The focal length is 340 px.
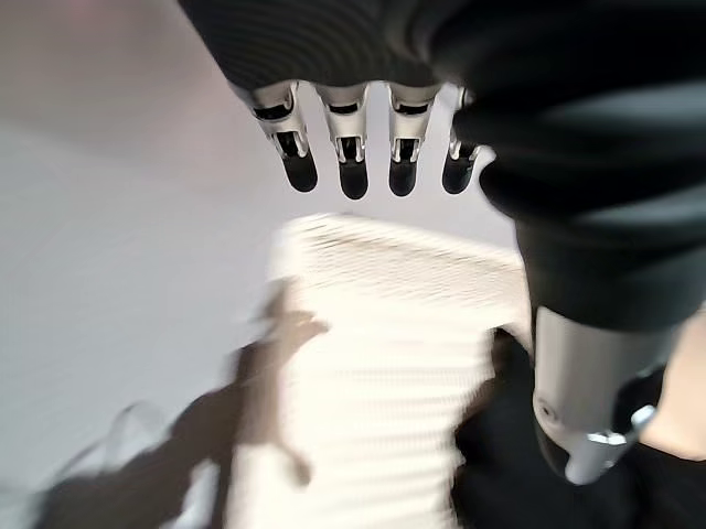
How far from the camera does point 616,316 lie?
63 mm

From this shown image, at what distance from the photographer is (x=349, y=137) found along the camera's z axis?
0.162 m

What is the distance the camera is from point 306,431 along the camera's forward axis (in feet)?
0.959

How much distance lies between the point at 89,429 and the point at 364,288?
0.244 m

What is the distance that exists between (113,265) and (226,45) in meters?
0.271

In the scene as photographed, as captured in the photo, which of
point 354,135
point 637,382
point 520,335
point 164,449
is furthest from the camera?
point 520,335

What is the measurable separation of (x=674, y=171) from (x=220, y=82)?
43.8cm

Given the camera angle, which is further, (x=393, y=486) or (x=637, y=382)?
(x=393, y=486)

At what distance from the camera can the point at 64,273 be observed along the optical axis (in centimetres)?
26.6

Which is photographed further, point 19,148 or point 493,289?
point 493,289

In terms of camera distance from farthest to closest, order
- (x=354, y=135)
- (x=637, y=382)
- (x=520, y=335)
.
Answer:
(x=520, y=335), (x=354, y=135), (x=637, y=382)

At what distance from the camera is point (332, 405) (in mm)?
308

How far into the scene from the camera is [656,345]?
65 mm

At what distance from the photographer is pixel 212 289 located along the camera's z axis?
302 mm

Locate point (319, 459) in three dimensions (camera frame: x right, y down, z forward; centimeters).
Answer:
(-3.5, 14.7, 29.0)

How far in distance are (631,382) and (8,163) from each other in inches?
16.30

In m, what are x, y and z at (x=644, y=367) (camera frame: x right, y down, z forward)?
(0.056, 0.017, 0.069)

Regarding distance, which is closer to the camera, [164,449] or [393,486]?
[164,449]

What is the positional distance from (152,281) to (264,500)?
0.643 feet

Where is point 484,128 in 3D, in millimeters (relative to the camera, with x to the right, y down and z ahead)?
(20, -25, 56)

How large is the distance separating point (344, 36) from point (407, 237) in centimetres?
31.0

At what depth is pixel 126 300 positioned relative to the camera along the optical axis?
0.903 feet

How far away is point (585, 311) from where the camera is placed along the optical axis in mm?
65
